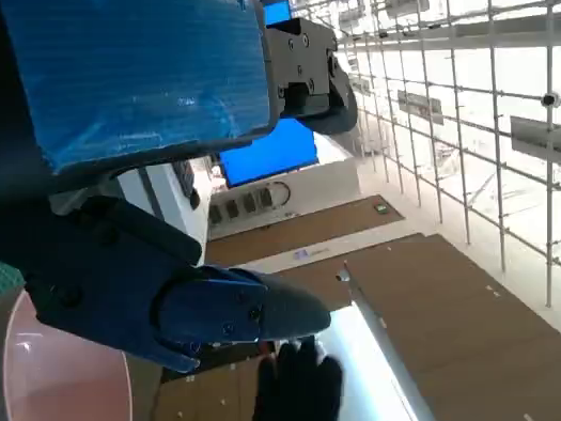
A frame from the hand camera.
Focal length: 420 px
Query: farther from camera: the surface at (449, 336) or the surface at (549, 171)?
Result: surface at (549, 171)
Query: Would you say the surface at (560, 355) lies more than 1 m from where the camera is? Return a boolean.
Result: true
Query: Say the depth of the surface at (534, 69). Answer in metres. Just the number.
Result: 2.88
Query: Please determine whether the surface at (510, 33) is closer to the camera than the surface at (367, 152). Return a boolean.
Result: true
